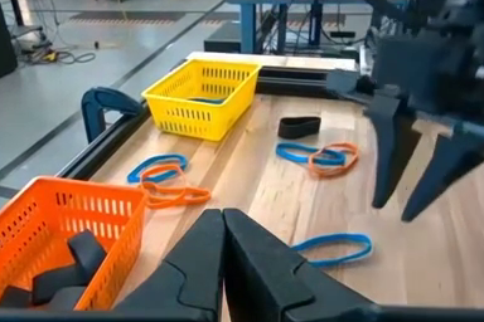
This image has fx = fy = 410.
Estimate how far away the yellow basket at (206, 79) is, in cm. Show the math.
True span ≈ 14.8 cm
Opposite edges: (142, 95), (249, 103)
Span in pixels = sqrt((249 - 142)^2 + (103 - 95)^2) = 107 px
Distance = focal length * true span / span in pixels = 410 * 14.8 / 107 = 56.7 cm
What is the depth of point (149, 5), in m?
5.261
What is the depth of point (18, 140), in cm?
244.0
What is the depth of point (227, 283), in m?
0.090
